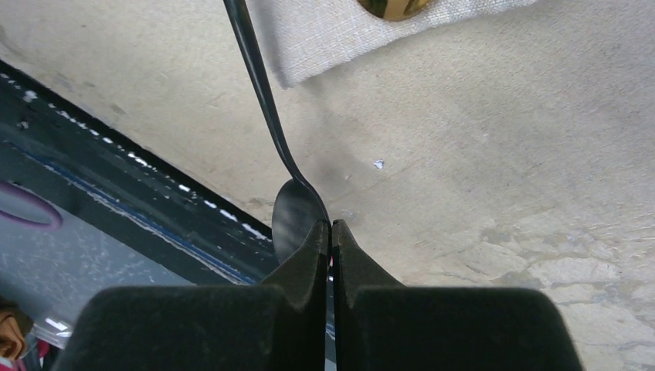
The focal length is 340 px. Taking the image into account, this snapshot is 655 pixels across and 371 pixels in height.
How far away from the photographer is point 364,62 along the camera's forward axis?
0.149m

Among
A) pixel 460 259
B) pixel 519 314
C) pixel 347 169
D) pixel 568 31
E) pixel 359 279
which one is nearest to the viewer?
pixel 519 314

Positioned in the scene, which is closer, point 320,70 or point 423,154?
point 320,70

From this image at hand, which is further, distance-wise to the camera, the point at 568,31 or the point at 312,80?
the point at 312,80

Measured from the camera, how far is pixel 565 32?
12.3 cm

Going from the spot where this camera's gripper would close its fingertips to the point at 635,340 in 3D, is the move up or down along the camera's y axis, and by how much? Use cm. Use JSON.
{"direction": "down", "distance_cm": 8.3}

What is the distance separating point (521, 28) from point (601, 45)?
2.9 centimetres

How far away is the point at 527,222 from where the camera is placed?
18.0 cm

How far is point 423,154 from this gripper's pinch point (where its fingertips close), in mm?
62

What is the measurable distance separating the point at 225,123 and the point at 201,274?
0.518ft

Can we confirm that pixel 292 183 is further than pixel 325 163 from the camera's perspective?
No

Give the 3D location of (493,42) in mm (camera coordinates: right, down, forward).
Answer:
(63, -59, 131)

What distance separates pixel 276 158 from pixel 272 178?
1.6cm

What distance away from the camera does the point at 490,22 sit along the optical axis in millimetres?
127

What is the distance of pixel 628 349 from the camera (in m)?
0.225

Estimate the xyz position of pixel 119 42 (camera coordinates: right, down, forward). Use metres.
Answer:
(-0.113, -0.078, 0.174)

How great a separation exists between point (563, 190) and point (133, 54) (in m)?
0.232

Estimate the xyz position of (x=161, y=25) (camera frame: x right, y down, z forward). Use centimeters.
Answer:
(-8.4, -8.1, 16.2)

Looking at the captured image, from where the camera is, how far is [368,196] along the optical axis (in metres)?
0.197

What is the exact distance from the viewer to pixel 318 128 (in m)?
0.177

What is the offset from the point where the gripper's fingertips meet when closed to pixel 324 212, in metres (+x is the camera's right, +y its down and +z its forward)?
(-0.003, -0.005, 0.008)

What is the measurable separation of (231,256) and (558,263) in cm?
22.5

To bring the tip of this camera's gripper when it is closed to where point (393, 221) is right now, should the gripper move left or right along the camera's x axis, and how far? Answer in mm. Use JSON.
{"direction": "right", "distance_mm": 38}

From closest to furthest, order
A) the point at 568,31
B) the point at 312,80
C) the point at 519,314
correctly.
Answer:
the point at 519,314 → the point at 568,31 → the point at 312,80

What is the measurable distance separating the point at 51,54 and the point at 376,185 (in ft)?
0.662

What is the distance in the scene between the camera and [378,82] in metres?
0.153

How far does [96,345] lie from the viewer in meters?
0.031
